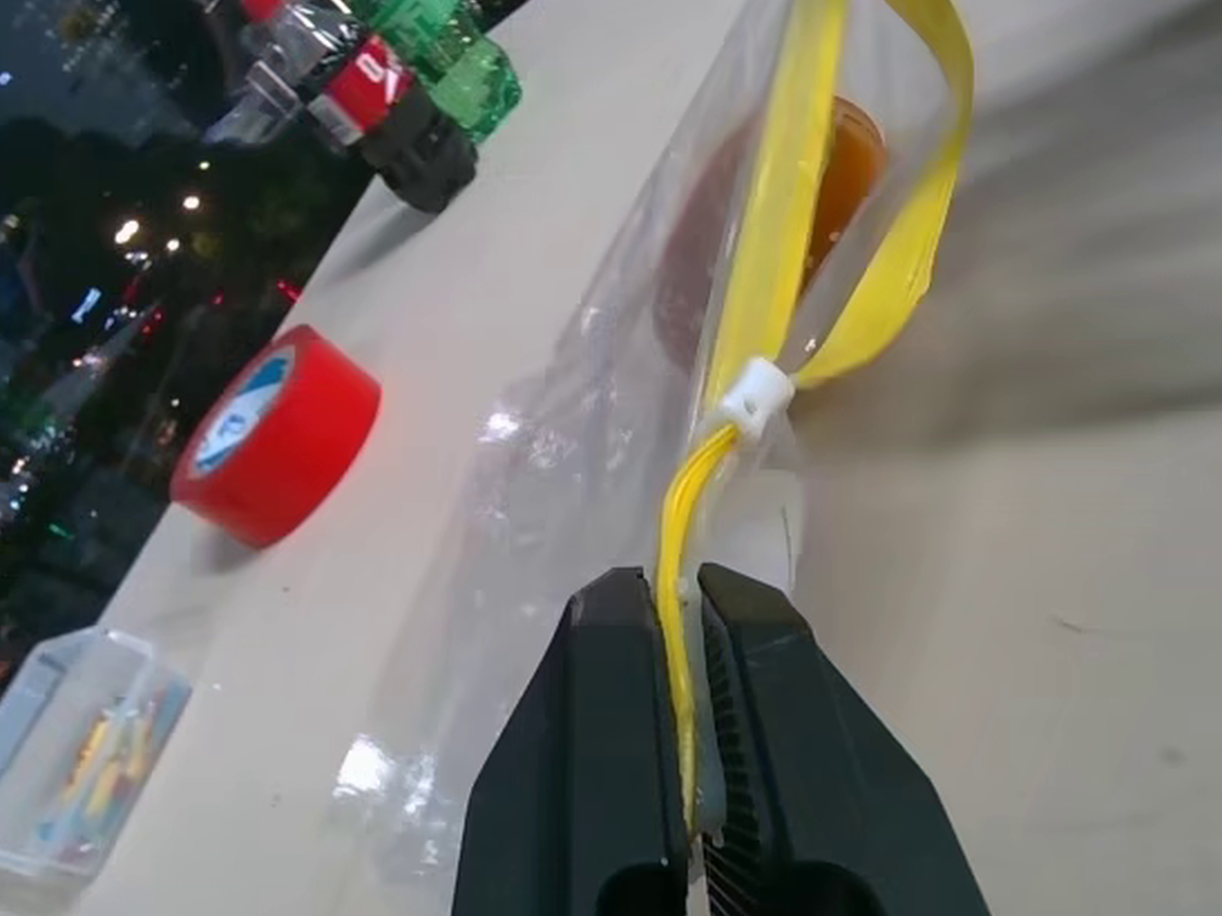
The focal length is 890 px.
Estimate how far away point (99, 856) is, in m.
0.35
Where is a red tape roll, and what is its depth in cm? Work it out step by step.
Position in the image: (280, 439)
Edges: (215, 521), (344, 355)
Apparent span = sqrt((344 - 215)**2 + (521 - 355)**2) = 210 px
Physical span ~ 9.9 cm
Depth = focal length * physical span / apparent span = 890 * 9.9 / 210 = 42.0 cm
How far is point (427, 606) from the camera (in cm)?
28.7
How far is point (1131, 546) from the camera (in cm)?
14.2
